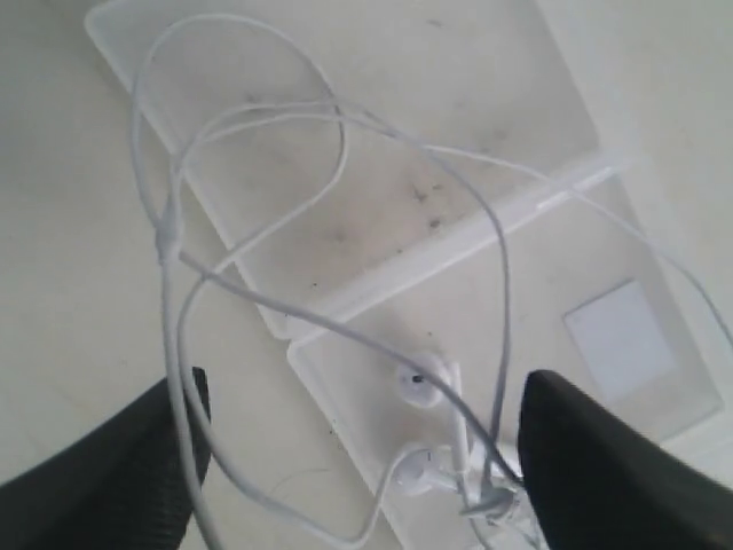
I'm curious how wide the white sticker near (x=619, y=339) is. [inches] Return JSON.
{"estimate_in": 1.0}
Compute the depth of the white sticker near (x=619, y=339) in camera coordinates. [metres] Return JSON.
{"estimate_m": 0.175}
